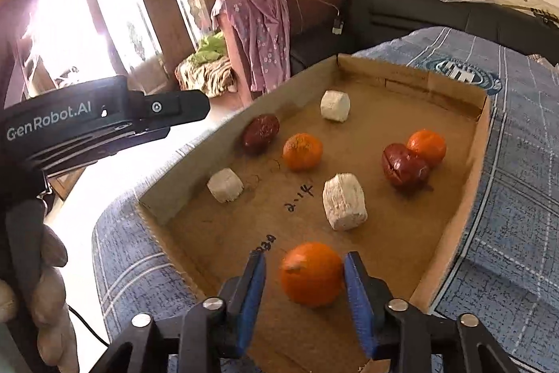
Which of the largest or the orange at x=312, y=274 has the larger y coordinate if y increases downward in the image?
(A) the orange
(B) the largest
(A)
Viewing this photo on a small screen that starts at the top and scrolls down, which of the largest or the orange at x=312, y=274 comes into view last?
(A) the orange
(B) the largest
(A)
